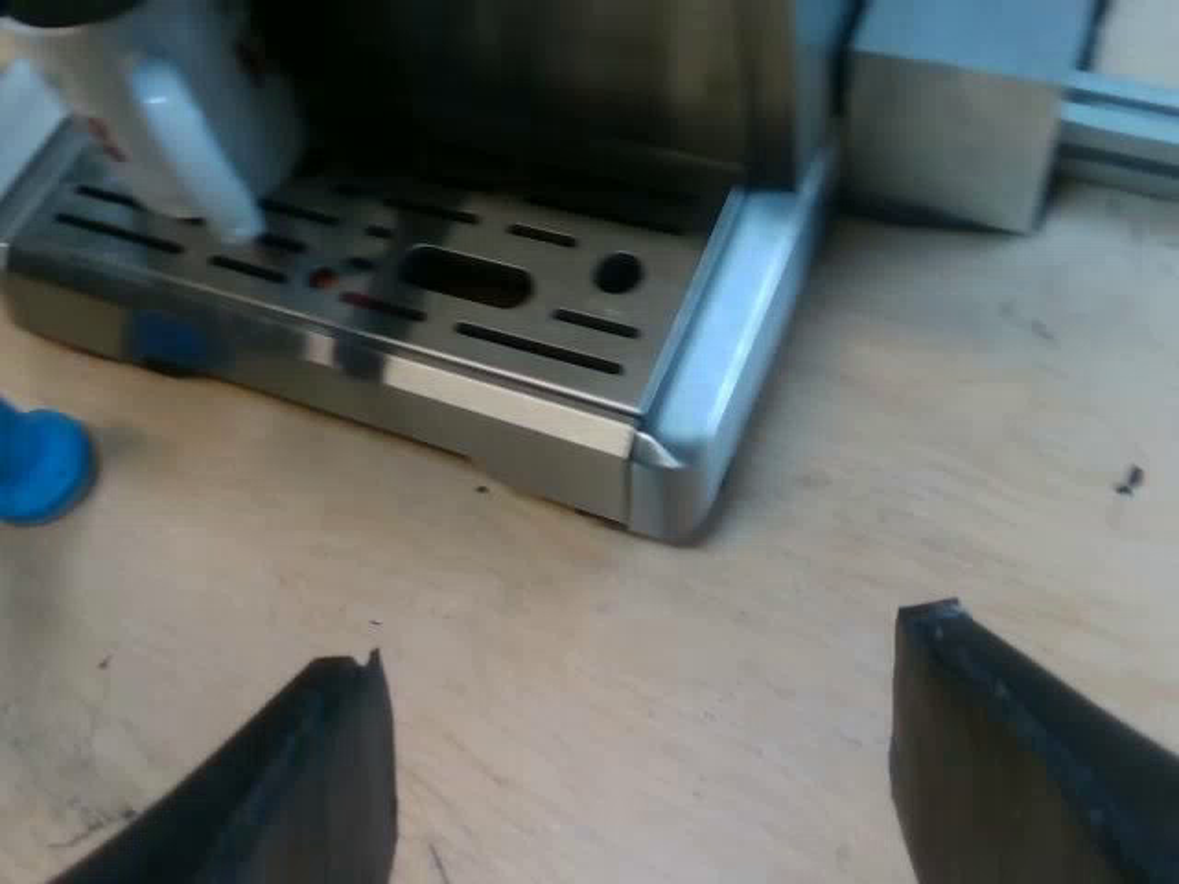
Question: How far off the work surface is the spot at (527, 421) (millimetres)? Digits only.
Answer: 54

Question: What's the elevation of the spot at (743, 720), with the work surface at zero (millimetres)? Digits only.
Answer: 0

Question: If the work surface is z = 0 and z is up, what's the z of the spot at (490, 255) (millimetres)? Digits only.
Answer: 57

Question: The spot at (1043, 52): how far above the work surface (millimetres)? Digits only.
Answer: 82

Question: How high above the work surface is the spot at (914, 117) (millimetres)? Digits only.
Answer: 56

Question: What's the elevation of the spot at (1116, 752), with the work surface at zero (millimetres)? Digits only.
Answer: 291

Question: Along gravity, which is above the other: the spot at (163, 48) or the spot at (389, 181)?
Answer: spot at (163, 48)

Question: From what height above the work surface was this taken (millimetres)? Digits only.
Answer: 380

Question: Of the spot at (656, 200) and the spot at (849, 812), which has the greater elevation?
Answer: spot at (656, 200)

